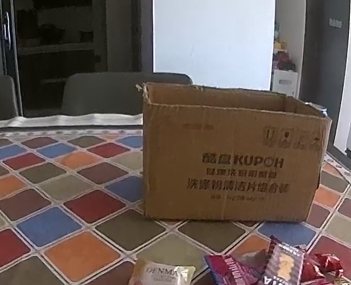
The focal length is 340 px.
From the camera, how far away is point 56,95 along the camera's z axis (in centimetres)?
341.7

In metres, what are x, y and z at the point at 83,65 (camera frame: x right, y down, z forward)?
(-0.930, -0.838, 3.363)

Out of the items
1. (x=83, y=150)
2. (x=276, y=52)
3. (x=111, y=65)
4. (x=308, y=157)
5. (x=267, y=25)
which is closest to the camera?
(x=308, y=157)

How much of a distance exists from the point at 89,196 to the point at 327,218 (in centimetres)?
35.5

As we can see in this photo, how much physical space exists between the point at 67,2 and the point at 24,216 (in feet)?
11.493

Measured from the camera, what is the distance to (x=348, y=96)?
2.632 metres

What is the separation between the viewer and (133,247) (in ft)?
1.189

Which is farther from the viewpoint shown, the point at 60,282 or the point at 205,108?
the point at 205,108

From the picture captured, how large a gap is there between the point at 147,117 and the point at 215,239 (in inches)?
6.43

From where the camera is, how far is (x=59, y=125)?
800 mm

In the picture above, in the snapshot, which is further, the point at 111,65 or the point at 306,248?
the point at 111,65

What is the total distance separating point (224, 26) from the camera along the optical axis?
1.544 meters

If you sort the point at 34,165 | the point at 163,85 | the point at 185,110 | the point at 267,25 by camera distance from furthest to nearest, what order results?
the point at 267,25, the point at 34,165, the point at 163,85, the point at 185,110

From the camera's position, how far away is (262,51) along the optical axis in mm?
1598

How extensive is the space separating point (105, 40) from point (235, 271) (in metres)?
1.660

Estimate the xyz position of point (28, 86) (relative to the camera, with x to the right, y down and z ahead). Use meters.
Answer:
(-1.543, -0.656, 3.348)

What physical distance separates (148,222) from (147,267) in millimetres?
117

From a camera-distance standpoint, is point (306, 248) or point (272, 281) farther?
point (306, 248)

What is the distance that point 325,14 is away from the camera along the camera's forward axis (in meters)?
3.144

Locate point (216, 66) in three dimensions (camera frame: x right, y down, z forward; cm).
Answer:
(20.7, -37.6, 160.5)

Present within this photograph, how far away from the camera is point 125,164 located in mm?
584

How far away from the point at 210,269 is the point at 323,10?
3647 mm

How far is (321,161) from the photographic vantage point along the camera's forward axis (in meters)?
0.399
